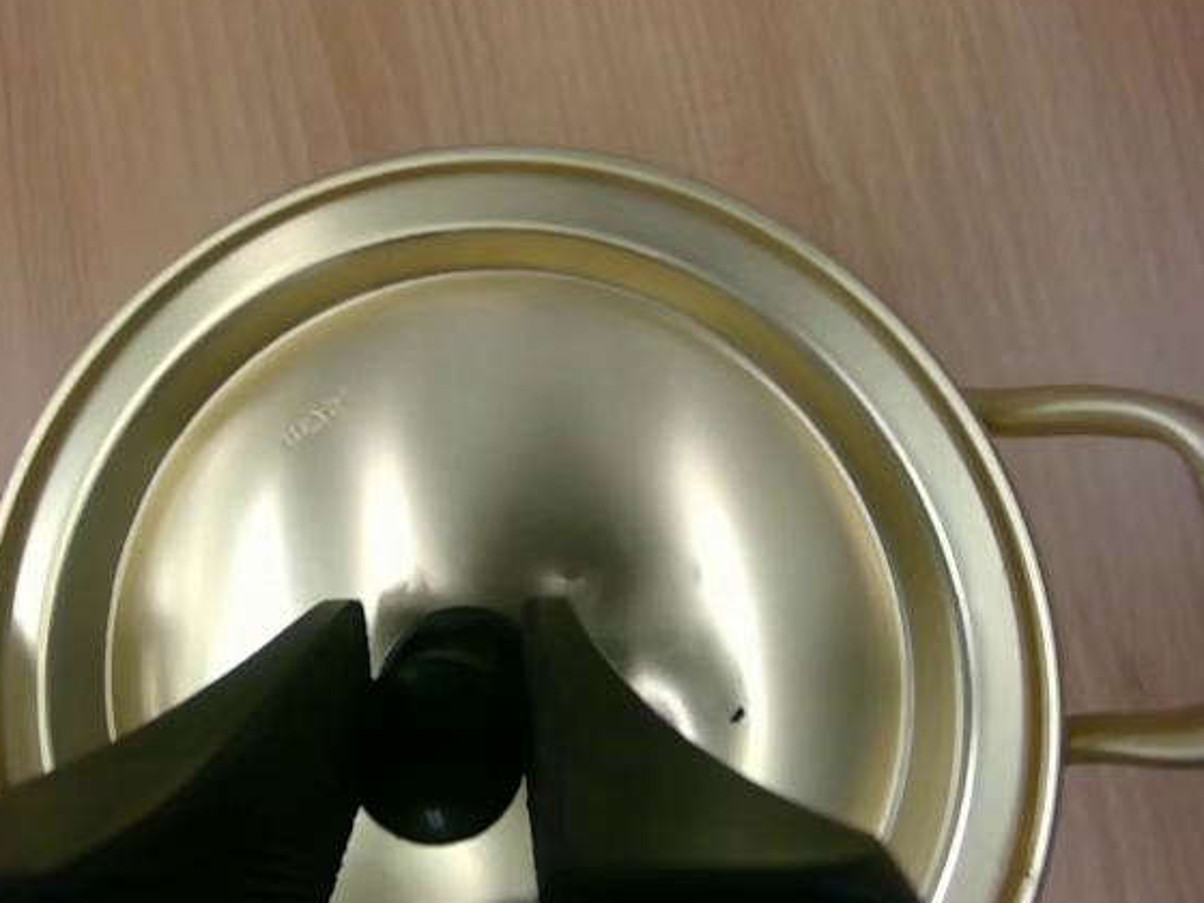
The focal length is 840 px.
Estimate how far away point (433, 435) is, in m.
0.144
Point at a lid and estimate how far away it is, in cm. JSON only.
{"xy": [785, 585], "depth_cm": 14.0}
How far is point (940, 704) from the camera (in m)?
0.128
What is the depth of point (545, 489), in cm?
14.3
